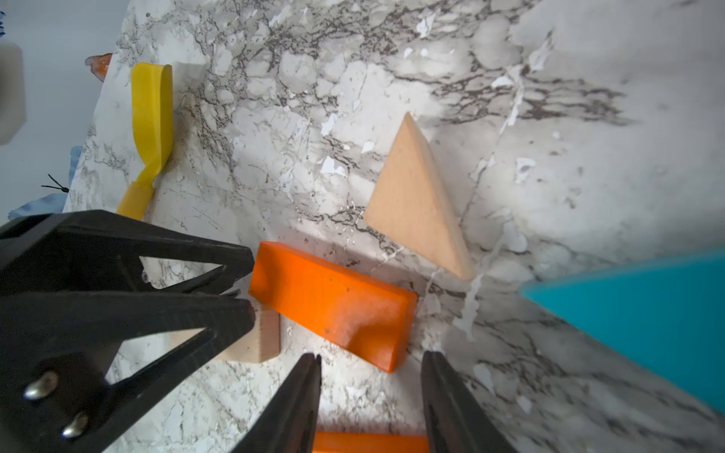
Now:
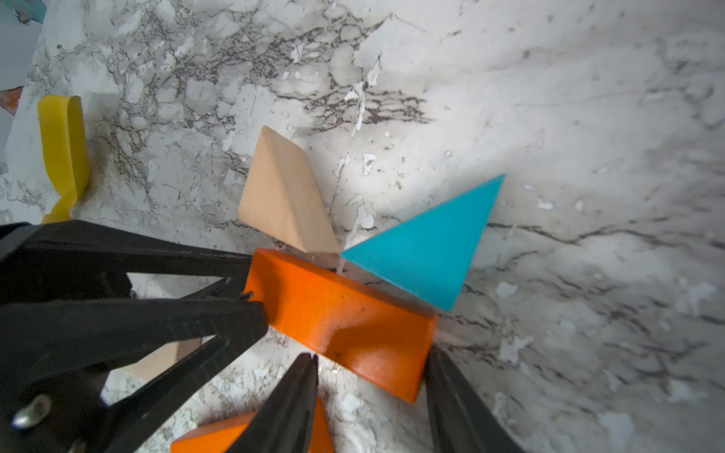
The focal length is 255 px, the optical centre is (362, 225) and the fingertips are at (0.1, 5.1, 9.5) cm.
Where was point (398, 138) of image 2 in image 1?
[574, 142]
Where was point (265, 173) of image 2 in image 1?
[408, 172]
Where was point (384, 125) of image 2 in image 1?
[553, 123]
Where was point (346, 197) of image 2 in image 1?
[487, 209]
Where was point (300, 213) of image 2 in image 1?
[450, 227]
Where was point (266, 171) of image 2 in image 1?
[409, 170]
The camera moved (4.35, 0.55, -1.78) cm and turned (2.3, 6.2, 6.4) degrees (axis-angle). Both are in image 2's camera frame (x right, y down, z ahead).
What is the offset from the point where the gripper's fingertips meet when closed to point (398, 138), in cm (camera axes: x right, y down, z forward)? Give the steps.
Same point in image 1: (574, 142)
Lens distortion: small
Without the rotation = (574, 142) rotated by (-2.3, -6.2, -6.4) degrees = (520, 139)
Parallax in x = 520 - 398 = 122 px
Pixels from centre = 520 - 362 = 158 px
Depth = (focal length * move right - pixels from centre * move ahead) / parallax = (255 * 4.35 - 158 * (-1.78)) / 122 = (1109.25 - (-281.24)) / 122 = 1390.49 / 122 = 11.4 cm
Right of the camera: about 1.6 cm
Down from the camera: about -3.6 cm
Offset = (right, down, depth) - fingertips = (1.6, -3.6, 11.4) - (0.1, 5.1, 9.5) = (1.5, -8.7, 1.9) cm
Would closing now pinch that exact spot? no
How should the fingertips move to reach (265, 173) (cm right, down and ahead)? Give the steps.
Same point in image 1: (408, 172)
Lens distortion: small
Without the rotation = (408, 172) rotated by (-2.3, -6.2, -6.4) degrees = (374, 180)
Parallax in x = 374 - 265 = 109 px
Pixels from centre = 374 - 362 = 12 px
Depth = (focal length * move right - pixels from centre * move ahead) / parallax = (255 * 4.35 - 12 * (-1.78)) / 109 = (1109.25 - (-21.36)) / 109 = 1130.61 / 109 = 10.4 cm
Right of the camera = (x - centre x) * depth / focal length = (265 - 362) * 10.4 / 255 = -4.0 cm
Down from the camera = (y - centre y) * depth / focal length = (173 - 225) * 10.4 / 255 = -2.1 cm
Offset = (right, down, depth) - fingertips = (-4.0, -2.1, 10.4) - (0.1, 5.1, 9.5) = (-4.1, -7.2, 0.9) cm
Would closing now pinch that exact spot? no
